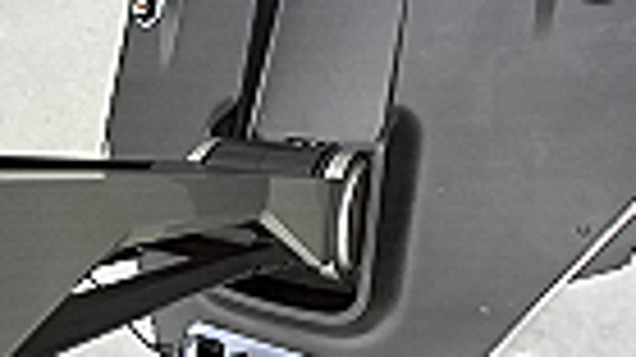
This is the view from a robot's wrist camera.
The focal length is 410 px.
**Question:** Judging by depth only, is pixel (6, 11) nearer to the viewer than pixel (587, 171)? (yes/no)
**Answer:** No.

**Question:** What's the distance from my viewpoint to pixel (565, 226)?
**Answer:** 351 millimetres.

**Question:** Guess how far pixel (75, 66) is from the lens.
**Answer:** 1032 millimetres.

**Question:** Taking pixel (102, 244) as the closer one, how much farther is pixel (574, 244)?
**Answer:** 190 millimetres.

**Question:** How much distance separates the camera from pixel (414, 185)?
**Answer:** 395 millimetres.

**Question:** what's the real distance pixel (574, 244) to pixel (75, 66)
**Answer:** 1119 millimetres.

